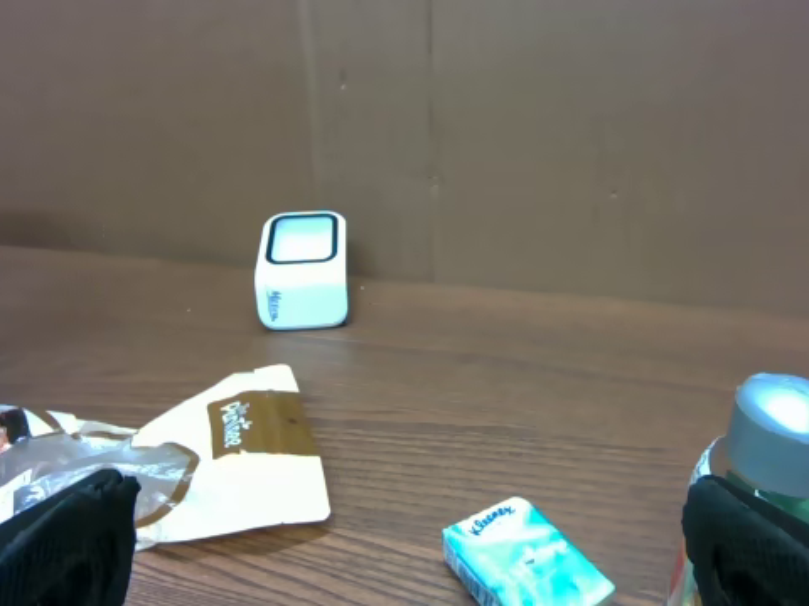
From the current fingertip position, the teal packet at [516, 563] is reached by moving 45 millimeters to the right, 156 millimeters down and 117 millimeters forward.
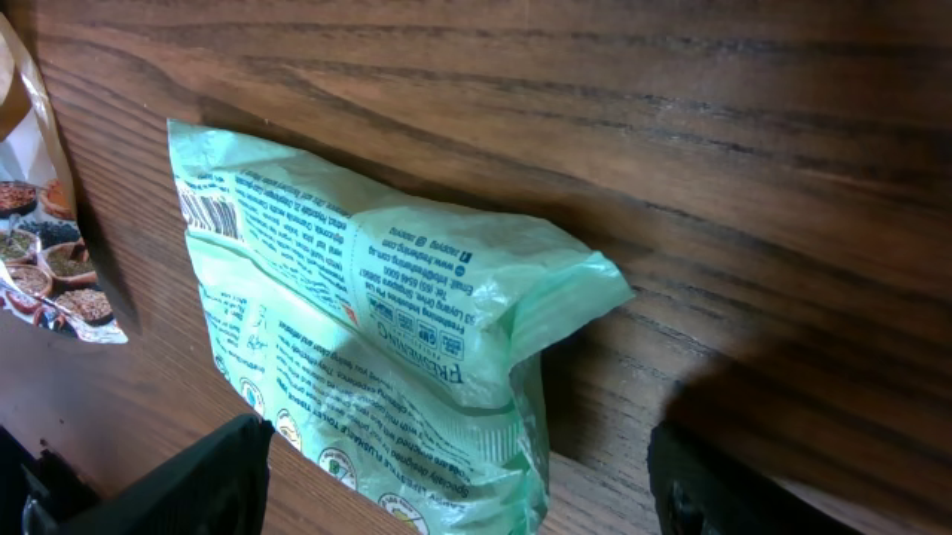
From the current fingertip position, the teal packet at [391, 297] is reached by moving 13 millimeters to the left, 32 millimeters up and 0 millimeters back.
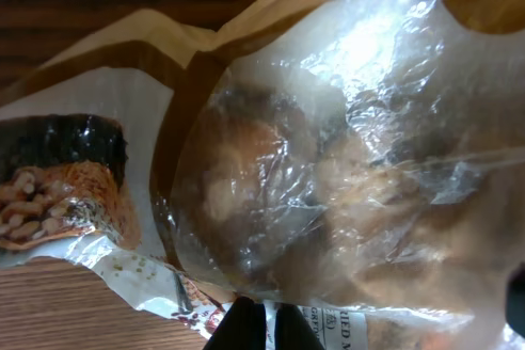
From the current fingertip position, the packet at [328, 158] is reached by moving 16 millimeters to the right, 41 millimeters up and 12 millimeters forward.
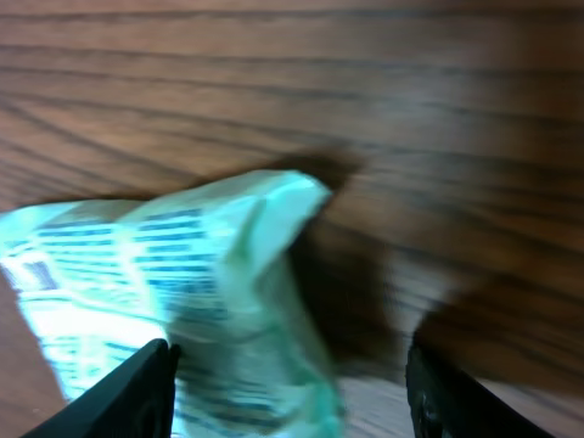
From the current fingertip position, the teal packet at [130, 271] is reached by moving 40 millimeters to the left, 21 millimeters up and 7 millimeters forward.
